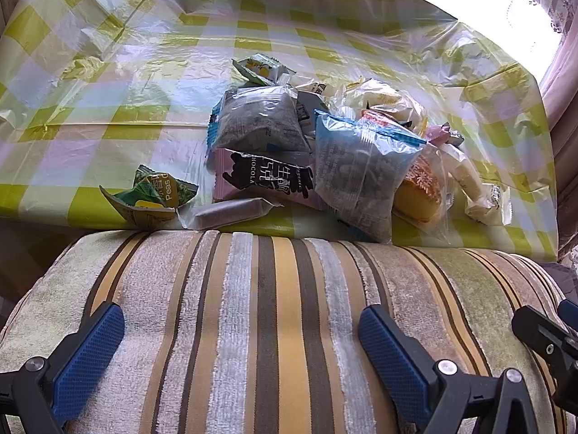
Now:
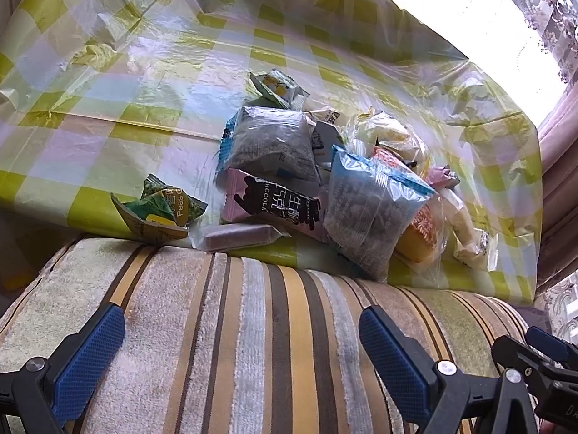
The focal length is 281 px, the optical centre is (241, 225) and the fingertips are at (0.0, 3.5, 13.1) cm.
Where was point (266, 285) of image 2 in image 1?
[253, 253]
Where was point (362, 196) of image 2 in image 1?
[349, 155]
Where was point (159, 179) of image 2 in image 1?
[149, 168]
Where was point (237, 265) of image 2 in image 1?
[226, 238]
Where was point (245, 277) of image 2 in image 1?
[232, 248]
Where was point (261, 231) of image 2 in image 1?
[252, 205]
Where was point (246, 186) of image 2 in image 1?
[234, 163]
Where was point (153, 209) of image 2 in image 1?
[140, 195]
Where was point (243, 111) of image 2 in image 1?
[226, 95]
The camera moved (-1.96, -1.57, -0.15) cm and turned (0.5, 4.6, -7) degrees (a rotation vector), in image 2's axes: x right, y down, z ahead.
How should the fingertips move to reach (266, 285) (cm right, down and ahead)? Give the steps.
Match in image 1: (253, 253)
Lens distortion: small
With the camera's turn undone = (253, 253) rotated by (-0.5, -4.6, 7) degrees = (227, 255)
Parallax in x = 227 - 266 = -39 px
Pixels from centre = 227 - 241 = -14 px
Depth = (focal length · move right - pixels from centre · move ahead) / parallax = (281 · (-1.96) - (-14) · (-0.15)) / (-39) = (-550.76 - 2.1) / (-39) = -552.86 / (-39) = 14.2 cm
Right of the camera = (x - centre x) · depth / focal length = (266 - 241) · 14.2 / 281 = 1.3 cm
Down from the camera = (y - centre y) · depth / focal length = (285 - 225) · 14.2 / 281 = 3.0 cm
Offset = (right, down, depth) - fingertips = (1.3, 3.0, 14.2) - (0.0, 3.5, 13.1) = (1.3, -0.5, 1.1) cm
Is that point where the fingertips would close? maybe
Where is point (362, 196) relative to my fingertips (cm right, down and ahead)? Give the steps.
Match in image 1: (349, 155)
Lens distortion: small
With the camera's turn undone = (349, 155) rotated by (-0.5, -4.6, 7) degrees = (331, 171)
Parallax in x = 331 - 362 = -31 px
Pixels from centre = 331 - 241 = 90 px
Depth = (focal length · move right - pixels from centre · move ahead) / parallax = (281 · (-1.96) - 90 · (-0.15)) / (-31) = (-550.76 - (-13.5)) / (-31) = -537.26 / (-31) = 17.3 cm
Right of the camera ≈ 8.0 cm
Down from the camera ≈ -1.9 cm
Offset = (right, down, depth) - fingertips = (8.0, -1.9, 17.3) - (0.0, 3.5, 13.1) = (8.0, -5.4, 4.2) cm
Is that point where the fingertips would close? no
